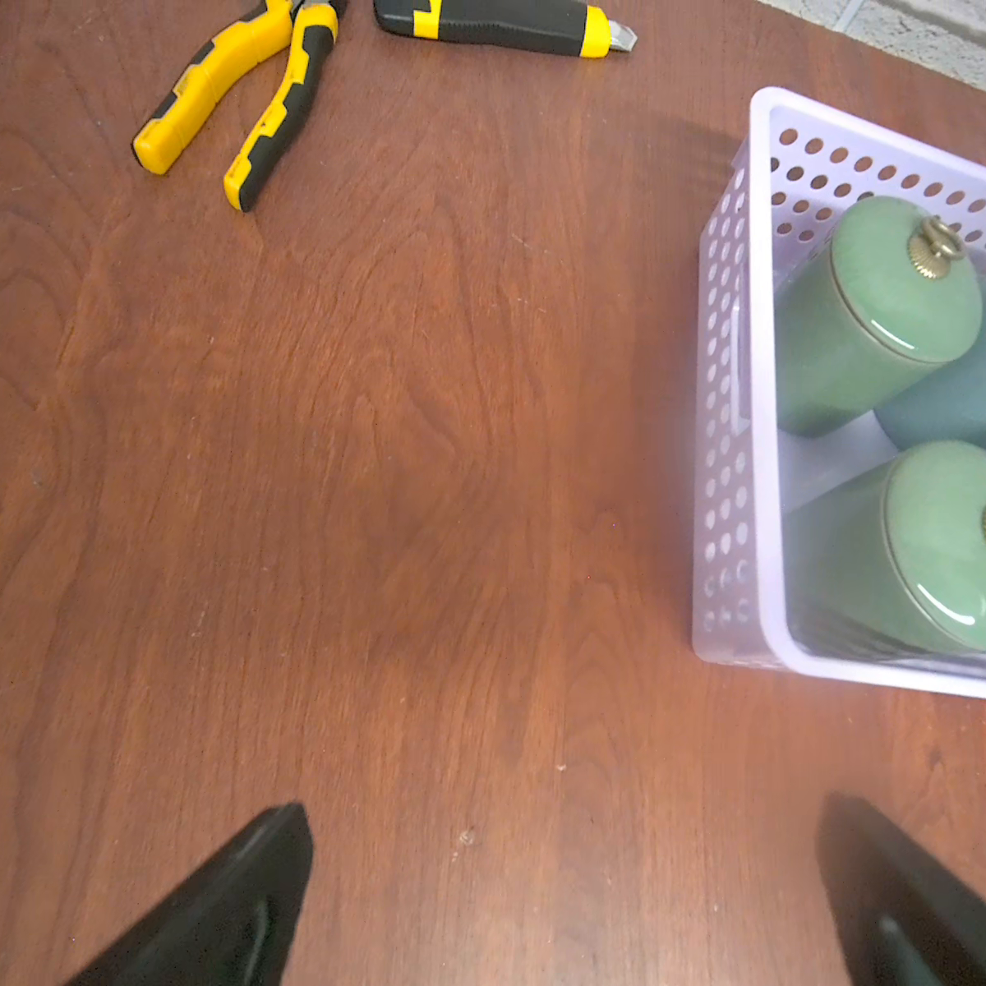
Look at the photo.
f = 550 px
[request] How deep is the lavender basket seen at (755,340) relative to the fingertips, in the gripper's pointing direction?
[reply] Roughly 16 cm.
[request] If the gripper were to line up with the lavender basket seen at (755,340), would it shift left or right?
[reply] Right.
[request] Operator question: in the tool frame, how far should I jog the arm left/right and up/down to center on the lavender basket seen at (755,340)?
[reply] 7 cm right, 4 cm up.
